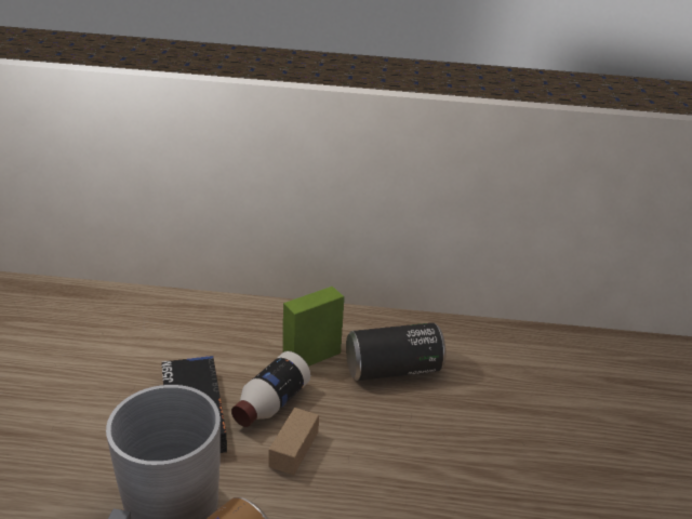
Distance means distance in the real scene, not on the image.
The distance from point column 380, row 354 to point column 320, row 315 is 0.093 meters.
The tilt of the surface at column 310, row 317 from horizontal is 90 degrees.
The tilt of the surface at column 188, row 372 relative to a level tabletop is 0 degrees.
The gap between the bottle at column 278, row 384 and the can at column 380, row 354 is 0.058 meters.
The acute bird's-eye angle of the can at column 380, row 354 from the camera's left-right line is 13 degrees.
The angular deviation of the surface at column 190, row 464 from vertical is 1 degree.
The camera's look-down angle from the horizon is 32 degrees.
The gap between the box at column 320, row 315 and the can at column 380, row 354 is 0.014 meters.
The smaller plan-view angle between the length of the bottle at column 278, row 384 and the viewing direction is 31 degrees.
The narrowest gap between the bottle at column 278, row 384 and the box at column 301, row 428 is 0.020 meters.
